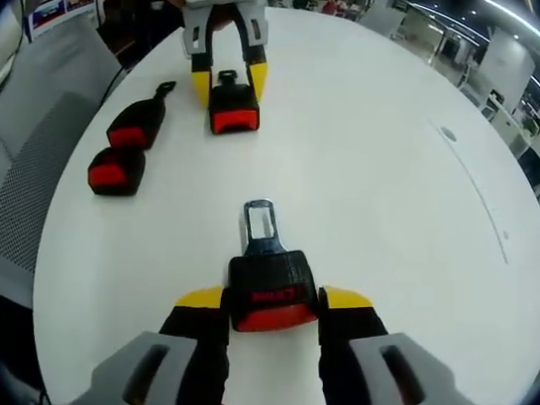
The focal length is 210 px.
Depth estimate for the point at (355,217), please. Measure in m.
0.175 metres or so.
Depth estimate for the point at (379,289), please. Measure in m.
0.139 metres or so.
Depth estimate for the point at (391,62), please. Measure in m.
0.449 metres or so.
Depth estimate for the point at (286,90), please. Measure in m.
0.282 metres or so.
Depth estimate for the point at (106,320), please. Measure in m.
0.101 metres or so.
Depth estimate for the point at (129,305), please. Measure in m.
0.112 metres or so.
